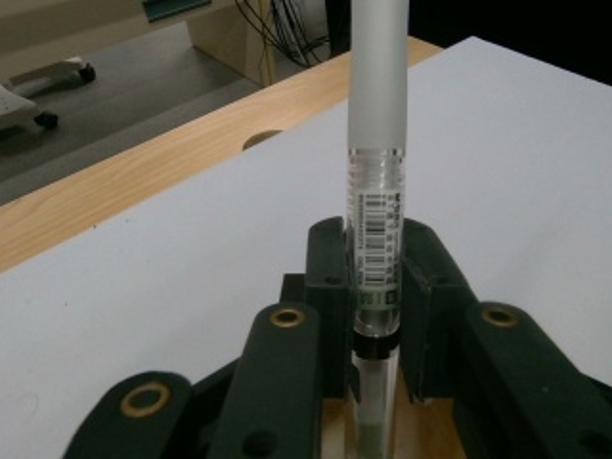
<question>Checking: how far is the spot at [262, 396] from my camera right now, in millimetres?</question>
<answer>54 millimetres.</answer>
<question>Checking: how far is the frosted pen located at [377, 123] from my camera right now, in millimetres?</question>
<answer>80 millimetres.</answer>
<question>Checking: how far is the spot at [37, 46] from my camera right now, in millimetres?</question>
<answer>1102 millimetres.</answer>
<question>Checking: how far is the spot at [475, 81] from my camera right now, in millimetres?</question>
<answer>365 millimetres.</answer>
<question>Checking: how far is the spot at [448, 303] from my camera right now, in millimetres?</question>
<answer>75 millimetres.</answer>
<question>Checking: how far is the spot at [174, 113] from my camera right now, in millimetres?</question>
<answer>1513 millimetres.</answer>
